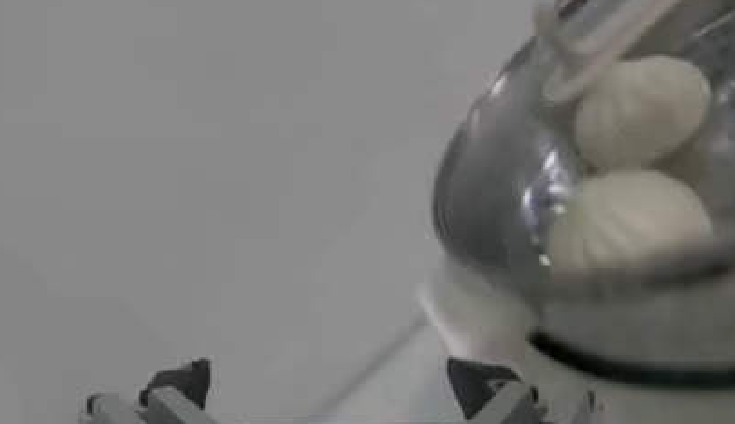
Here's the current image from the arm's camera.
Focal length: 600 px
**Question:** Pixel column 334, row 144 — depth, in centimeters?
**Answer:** The camera is 62.1 centimeters from pixel column 334, row 144.

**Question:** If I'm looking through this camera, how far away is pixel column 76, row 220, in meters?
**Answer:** Around 0.591 meters.

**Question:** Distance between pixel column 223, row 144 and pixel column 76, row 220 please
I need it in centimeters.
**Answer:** Just about 17.4 centimeters.

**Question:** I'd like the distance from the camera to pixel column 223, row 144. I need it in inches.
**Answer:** 23.6 inches from the camera.

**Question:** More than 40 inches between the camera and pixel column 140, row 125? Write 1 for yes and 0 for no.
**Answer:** 0

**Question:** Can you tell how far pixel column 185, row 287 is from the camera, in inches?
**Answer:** About 25.1 inches.

